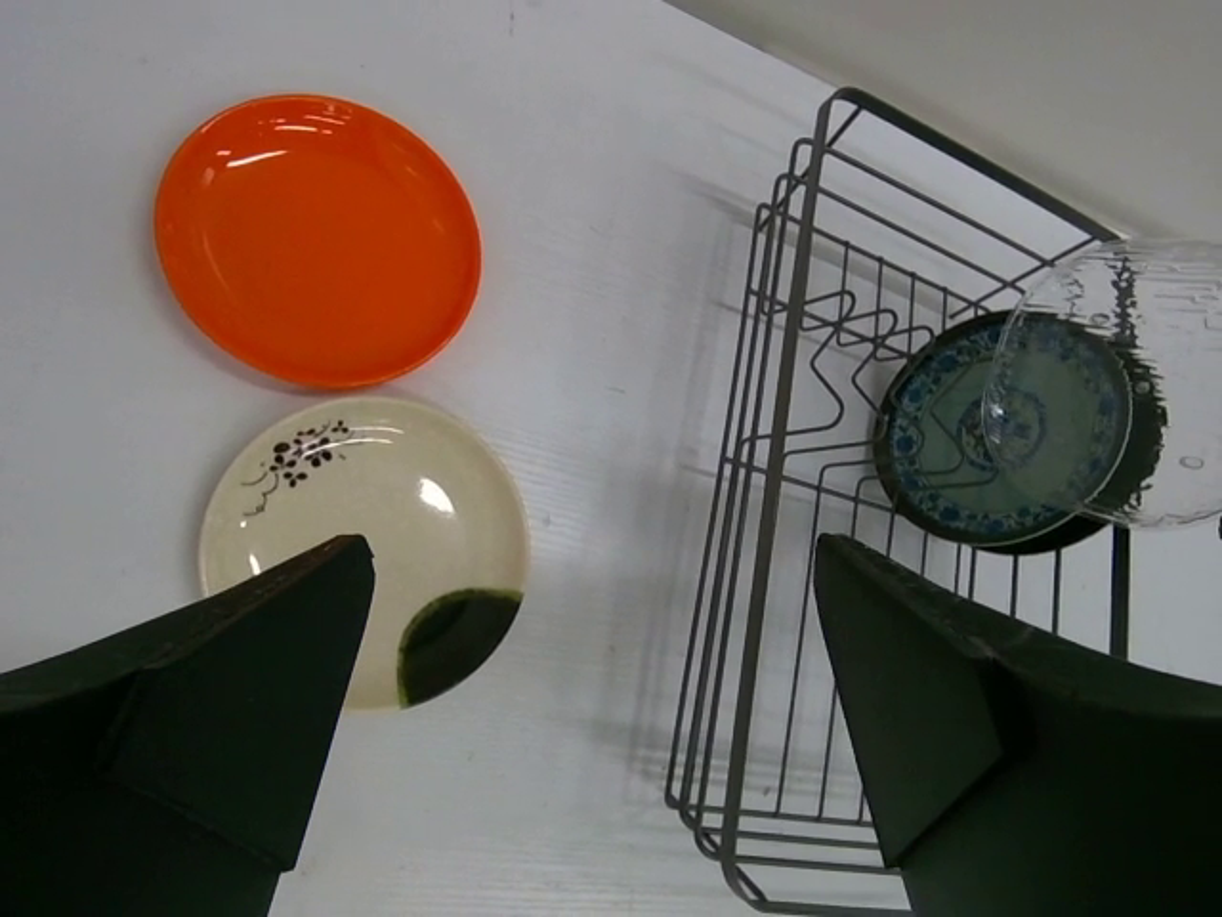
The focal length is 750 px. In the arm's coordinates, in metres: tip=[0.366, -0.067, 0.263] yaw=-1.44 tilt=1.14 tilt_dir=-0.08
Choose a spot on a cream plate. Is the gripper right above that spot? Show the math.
Cream plate: pixel (384, 469)
Where the gripper would land: (403, 595)
Gap right in the picture ≈ -0.013 m
Gap up in the picture ≈ 0.062 m
Picture right, in the arm's axes = (cos(yaw), sin(yaw)) = (cos(-1.44), sin(-1.44)) = (0.130, -0.991)
Picture up, in the arm's axes = (-sin(yaw), cos(yaw)) = (0.991, 0.130)
Move = gap right * picture right + gap up * picture up = -0.013 * (0.130, -0.991) + 0.062 * (0.991, 0.130) = (0.060, 0.021) m
Goal = tip + move = (0.366, -0.067) + (0.060, 0.021) = (0.426, -0.046) m
Distance to move = sqrt(0.060^2 + 0.021^2) = 0.064 m
Lined up (within 0.02 m)? 0.064 >= 0.02, so no
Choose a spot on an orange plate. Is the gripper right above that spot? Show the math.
Orange plate: pixel (319, 234)
Where the gripper would land: (403, 595)
Gap right in the picture ≈ -0.053 m
Gap up in the picture ≈ 0.179 m
Picture right, in the arm's axes = (cos(yaw), sin(yaw)) = (cos(-1.44), sin(-1.44)) = (0.130, -0.991)
Picture up, in the arm's axes = (-sin(yaw), cos(yaw)) = (0.991, 0.130)
Move = gap right * picture right + gap up * picture up = -0.053 * (0.130, -0.991) + 0.179 * (0.991, 0.130) = (0.170, 0.076) m
Goal = tip + move = (0.366, -0.067) + (0.170, 0.076) = (0.536, 0.009) m
Distance to move = sqrt(0.170^2 + 0.076^2) = 0.186 m
Lined up (within 0.02 m)? 0.186 >= 0.02, so no
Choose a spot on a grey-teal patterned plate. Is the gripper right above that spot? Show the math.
Grey-teal patterned plate: pixel (944, 482)
Where the gripper would land: (403, 595)
Gap right in the picture ≈ 0.321 m
Gap up in the picture ≈ 0.072 m
Picture right, in the arm's axes = (cos(yaw), sin(yaw)) = (cos(-1.44), sin(-1.44)) = (0.130, -0.991)
Picture up, in the arm's axes = (-sin(yaw), cos(yaw)) = (0.991, 0.130)
Move = gap right * picture right + gap up * picture up = 0.321 * (0.130, -0.991) + 0.072 * (0.991, 0.130) = (0.113, -0.309) m
Goal = tip + move = (0.366, -0.067) + (0.113, -0.309) = (0.479, -0.376) m
Distance to move = sqrt(0.113^2 + (-0.309)^2) = 0.329 m
Lined up (within 0.02 m)? 0.329 >= 0.02, so no
